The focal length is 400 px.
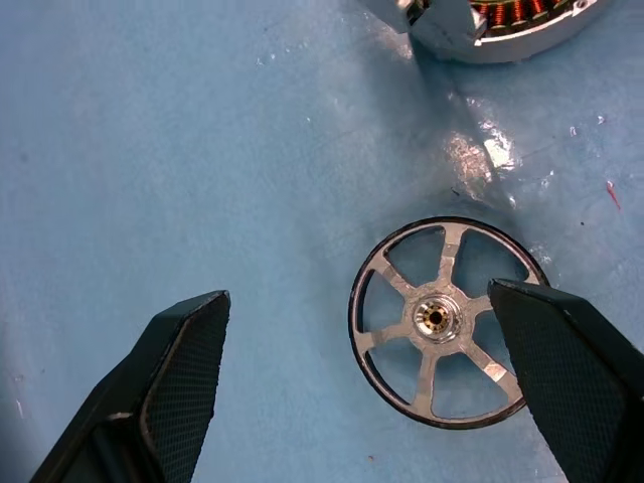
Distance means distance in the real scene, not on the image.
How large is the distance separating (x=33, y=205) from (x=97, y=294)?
0.098 metres

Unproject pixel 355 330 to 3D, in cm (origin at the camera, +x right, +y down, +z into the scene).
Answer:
(1.6, 4.1, 18.8)

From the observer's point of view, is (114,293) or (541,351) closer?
(541,351)

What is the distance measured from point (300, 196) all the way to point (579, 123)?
0.126 meters

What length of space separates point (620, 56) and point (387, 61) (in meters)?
0.091

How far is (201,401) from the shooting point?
0.083 m

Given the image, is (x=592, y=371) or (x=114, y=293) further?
(x=114, y=293)

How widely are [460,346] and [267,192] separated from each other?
0.397ft

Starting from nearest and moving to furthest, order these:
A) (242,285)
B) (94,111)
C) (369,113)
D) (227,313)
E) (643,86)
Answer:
(227,313) → (643,86) → (369,113) → (242,285) → (94,111)

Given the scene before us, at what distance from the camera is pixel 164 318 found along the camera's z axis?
0.263 ft

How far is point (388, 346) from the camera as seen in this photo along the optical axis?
192 millimetres

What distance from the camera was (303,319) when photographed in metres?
0.206

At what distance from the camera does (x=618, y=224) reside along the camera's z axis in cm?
15.3

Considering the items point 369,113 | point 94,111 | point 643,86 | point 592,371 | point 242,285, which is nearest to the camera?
point 592,371

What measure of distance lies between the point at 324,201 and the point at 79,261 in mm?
211

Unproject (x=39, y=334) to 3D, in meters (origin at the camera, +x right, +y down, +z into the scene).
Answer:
(-0.239, 0.076, 0.330)

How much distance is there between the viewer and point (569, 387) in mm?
73

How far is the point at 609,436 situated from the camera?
0.063m

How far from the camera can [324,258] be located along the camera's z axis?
201mm

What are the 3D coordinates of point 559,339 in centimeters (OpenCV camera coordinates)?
(4.5, 1.8, 7.5)

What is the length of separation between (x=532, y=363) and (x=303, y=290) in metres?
0.132

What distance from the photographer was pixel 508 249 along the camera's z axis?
162 mm

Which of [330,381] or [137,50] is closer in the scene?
[330,381]
